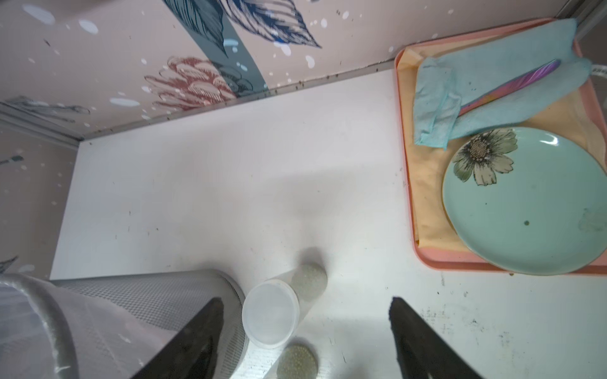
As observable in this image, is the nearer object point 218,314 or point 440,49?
point 218,314

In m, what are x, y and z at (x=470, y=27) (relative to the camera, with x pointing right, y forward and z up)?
(0.308, 0.392, 0.276)

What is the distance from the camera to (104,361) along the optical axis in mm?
157

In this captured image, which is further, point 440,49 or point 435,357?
point 440,49

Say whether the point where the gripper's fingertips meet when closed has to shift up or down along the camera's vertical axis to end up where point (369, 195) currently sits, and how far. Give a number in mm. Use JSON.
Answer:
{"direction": "up", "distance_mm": 38}

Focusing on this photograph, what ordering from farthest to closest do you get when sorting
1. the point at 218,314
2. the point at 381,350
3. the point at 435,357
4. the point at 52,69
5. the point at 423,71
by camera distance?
the point at 52,69
the point at 423,71
the point at 381,350
the point at 218,314
the point at 435,357

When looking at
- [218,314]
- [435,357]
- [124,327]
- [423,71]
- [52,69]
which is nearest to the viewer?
[435,357]

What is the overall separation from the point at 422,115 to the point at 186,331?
41.1cm

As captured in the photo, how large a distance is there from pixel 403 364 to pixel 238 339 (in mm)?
344

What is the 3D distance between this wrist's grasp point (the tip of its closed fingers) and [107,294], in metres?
0.228

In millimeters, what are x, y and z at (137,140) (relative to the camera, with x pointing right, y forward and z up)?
(-444, 563, 117)

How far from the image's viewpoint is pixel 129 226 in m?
0.503

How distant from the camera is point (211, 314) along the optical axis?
0.089 meters

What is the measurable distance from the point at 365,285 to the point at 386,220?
0.345ft

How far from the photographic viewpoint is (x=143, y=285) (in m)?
0.250

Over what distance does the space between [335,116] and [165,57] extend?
36.4cm

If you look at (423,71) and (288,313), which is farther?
(423,71)

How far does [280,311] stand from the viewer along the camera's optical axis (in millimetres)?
202

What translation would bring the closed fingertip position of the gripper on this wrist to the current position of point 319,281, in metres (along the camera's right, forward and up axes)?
(0.022, 0.228, -0.083)

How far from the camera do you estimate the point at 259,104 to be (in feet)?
1.593

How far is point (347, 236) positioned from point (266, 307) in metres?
0.203

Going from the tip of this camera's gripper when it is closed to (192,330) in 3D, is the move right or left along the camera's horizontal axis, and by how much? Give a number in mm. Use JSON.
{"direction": "left", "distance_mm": 41}

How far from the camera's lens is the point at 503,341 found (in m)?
0.291

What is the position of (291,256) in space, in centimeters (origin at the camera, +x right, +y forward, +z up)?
(-2.3, 38.9, -11.8)

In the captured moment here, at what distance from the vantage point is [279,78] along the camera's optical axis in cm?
48.9

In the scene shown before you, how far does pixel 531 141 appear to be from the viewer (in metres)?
0.316

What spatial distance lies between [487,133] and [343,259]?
0.290 m
